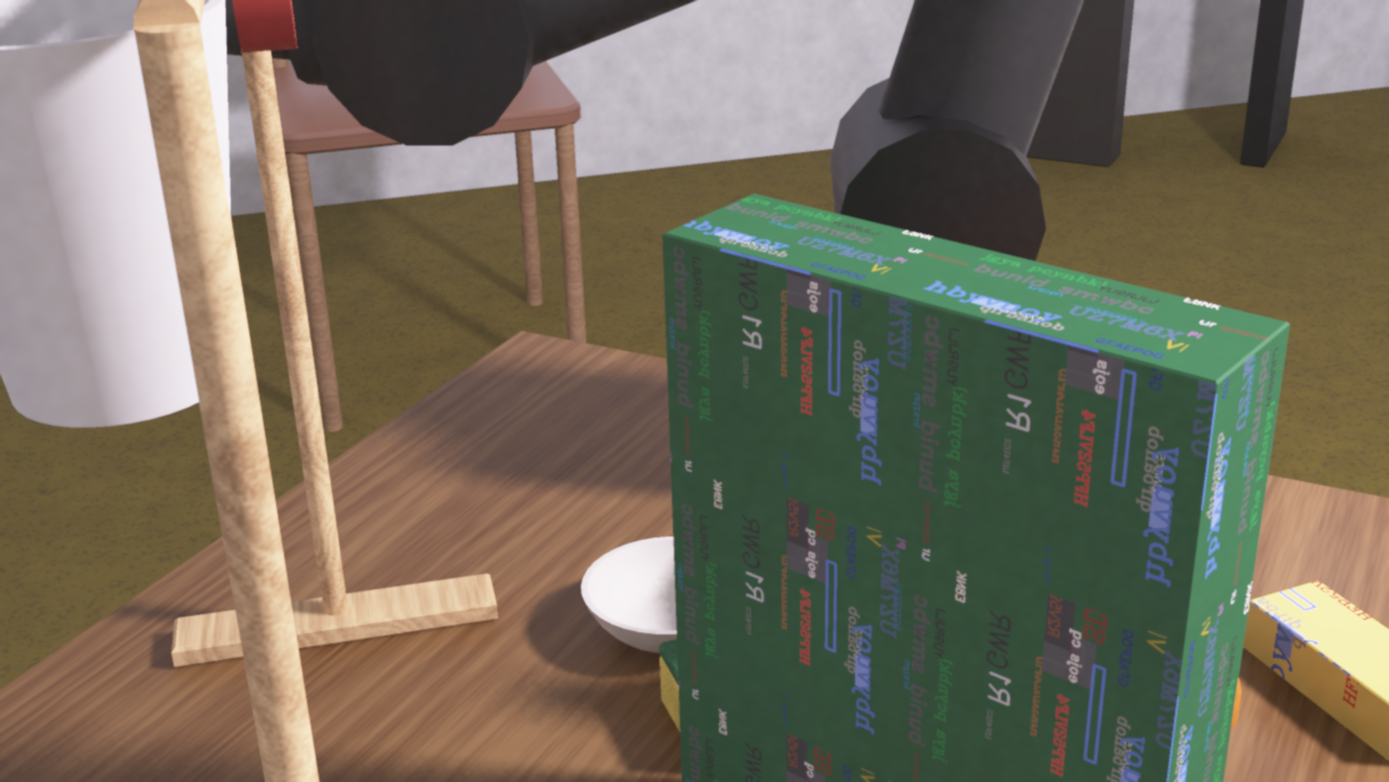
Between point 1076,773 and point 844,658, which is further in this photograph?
point 844,658

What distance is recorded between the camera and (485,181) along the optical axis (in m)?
3.463

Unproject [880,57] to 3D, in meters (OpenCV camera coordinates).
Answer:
(0.407, -0.730, 3.590)

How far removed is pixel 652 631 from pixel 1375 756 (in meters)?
0.330

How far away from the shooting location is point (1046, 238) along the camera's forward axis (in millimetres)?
3115

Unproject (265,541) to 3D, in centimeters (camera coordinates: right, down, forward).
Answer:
(-9.2, 3.2, 35.1)

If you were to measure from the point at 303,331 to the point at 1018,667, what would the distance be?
385 mm

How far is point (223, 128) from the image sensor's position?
1.313 feet

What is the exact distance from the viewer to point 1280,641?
0.777 m

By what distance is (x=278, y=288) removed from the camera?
752mm

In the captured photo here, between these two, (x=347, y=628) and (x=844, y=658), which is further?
(x=347, y=628)

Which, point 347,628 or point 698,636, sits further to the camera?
point 347,628

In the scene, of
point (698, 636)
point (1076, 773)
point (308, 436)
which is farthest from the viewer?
point (308, 436)

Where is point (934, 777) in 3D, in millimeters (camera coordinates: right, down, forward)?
(84, 136, 577)

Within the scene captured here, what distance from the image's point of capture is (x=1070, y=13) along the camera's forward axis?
819 mm

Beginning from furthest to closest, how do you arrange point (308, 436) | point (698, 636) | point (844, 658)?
point (308, 436)
point (698, 636)
point (844, 658)

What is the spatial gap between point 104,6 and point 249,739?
42.8 cm

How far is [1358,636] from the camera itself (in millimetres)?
762

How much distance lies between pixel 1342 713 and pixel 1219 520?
31.5 cm

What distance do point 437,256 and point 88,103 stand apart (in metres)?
2.776

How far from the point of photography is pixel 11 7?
41.6cm

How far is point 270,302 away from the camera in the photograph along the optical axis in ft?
9.601

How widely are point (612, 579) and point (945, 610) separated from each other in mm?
323
